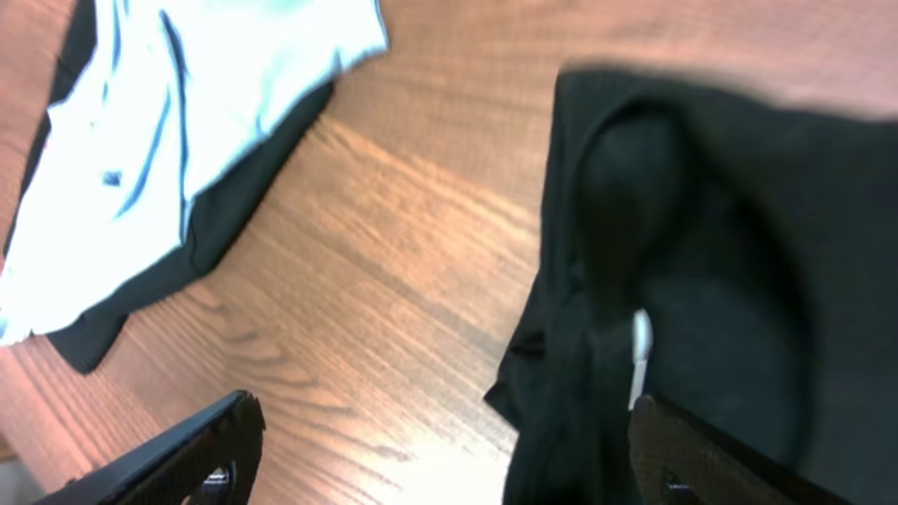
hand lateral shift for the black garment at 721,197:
Right: 0.13 metres.
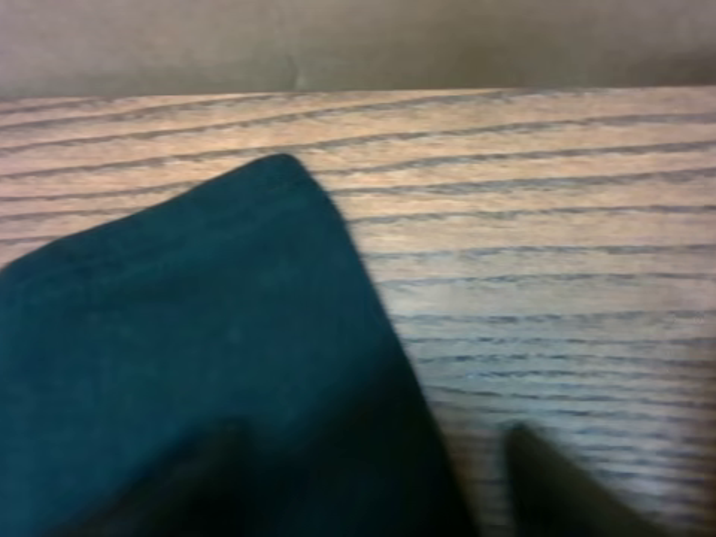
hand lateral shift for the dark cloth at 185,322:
Left: 0.04 metres.
